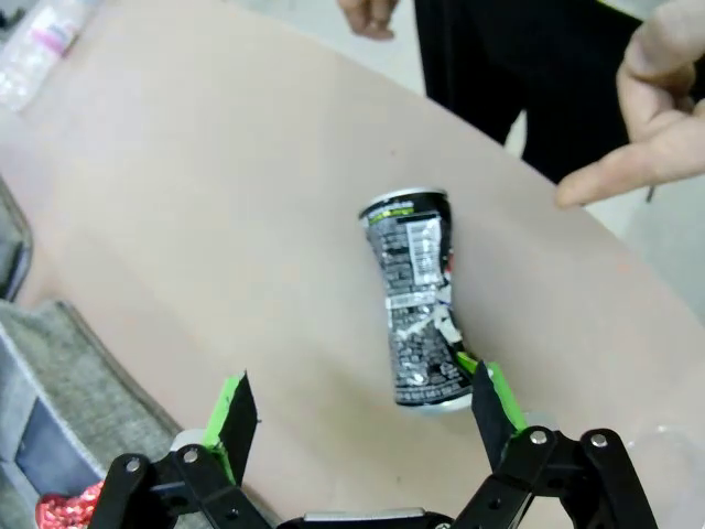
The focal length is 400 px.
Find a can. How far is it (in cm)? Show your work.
Position in the image: (408, 223)
Endpoints: (402, 190), (429, 410)
Size in pixels = sqrt((429 - 402)^2 + (410 - 190)^2) = 222 px
True size: about 10.8 cm
Distance = focal length * true size / size in pixels = 400 * 10.8 / 222 = 19.5 cm
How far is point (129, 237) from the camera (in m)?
0.276
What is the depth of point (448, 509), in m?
0.218
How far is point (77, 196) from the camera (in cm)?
29.1
